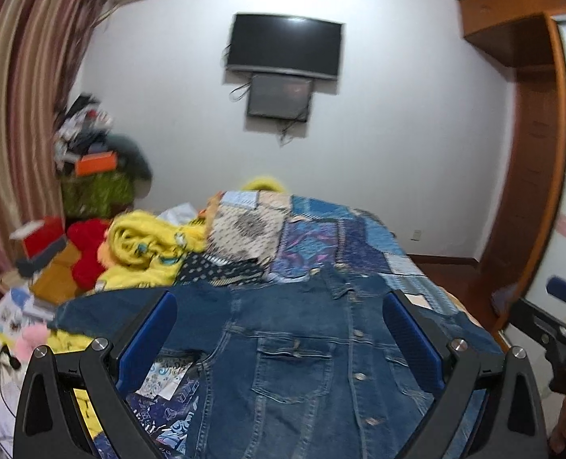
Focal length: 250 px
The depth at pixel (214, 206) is 0.9 m.
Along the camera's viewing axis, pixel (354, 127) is 1.5 m out.
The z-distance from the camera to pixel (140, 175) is 1.5 m.
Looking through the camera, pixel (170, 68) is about 1.3 m away.
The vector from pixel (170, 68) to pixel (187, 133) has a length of 0.5 m.
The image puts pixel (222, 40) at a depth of 1.3 m.
